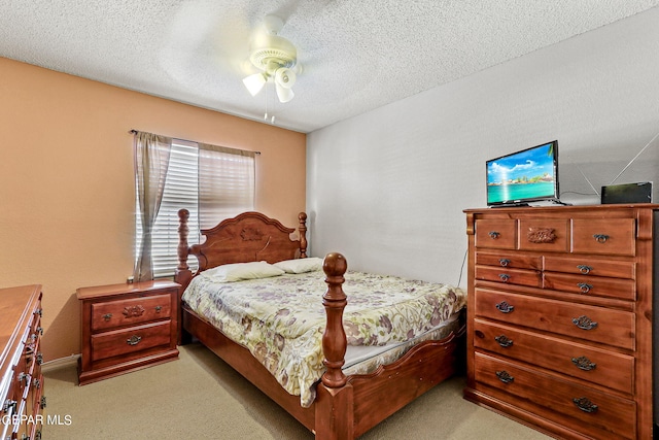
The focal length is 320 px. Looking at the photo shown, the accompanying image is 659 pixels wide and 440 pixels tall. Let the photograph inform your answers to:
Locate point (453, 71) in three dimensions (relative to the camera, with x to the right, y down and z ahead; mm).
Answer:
(1118, -1336, 2840)

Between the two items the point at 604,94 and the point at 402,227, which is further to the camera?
the point at 402,227

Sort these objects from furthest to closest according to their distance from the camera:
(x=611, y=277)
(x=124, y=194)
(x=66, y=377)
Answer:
(x=124, y=194), (x=66, y=377), (x=611, y=277)

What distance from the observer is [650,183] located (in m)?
1.79

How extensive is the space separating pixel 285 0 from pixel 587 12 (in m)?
1.95

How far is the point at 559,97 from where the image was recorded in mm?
2389

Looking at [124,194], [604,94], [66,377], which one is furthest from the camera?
[124,194]

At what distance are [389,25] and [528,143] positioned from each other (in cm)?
144

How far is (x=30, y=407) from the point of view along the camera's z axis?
142 cm

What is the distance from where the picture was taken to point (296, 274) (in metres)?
3.64

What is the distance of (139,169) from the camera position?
127 inches

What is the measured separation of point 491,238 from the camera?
2254 millimetres

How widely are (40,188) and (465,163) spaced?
3789mm

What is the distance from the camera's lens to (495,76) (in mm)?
2738

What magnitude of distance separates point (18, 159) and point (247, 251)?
87.9 inches

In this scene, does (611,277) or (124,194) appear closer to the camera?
(611,277)

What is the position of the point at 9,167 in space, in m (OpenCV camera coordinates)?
(-2.66, -0.44, 2.62)

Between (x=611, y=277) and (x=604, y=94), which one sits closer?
(x=611, y=277)

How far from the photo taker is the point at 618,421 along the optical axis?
171 centimetres

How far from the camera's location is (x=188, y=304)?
127 inches

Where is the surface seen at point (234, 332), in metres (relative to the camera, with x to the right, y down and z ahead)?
(-0.73, 0.86, 2.41)

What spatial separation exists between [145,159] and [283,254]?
76.8 inches

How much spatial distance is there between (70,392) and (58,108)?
239 cm
